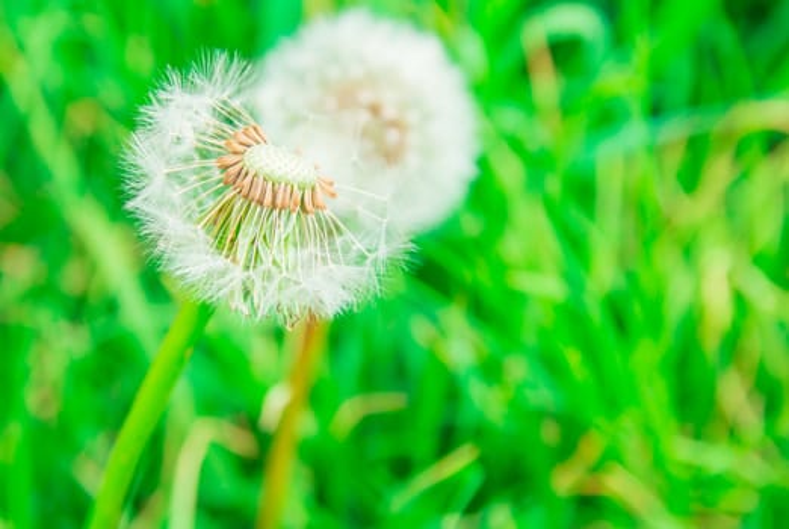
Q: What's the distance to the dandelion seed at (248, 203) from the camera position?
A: Maybe 8.8 inches.
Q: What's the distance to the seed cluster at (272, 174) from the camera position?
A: Maybe 8.7 inches.
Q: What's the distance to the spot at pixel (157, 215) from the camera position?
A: Maybe 9.2 inches.
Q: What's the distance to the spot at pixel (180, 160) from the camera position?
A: Maybe 9.9 inches.
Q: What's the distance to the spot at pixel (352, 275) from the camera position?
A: Maybe 9.7 inches.
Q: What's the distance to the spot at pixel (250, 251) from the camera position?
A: Maybe 8.9 inches.
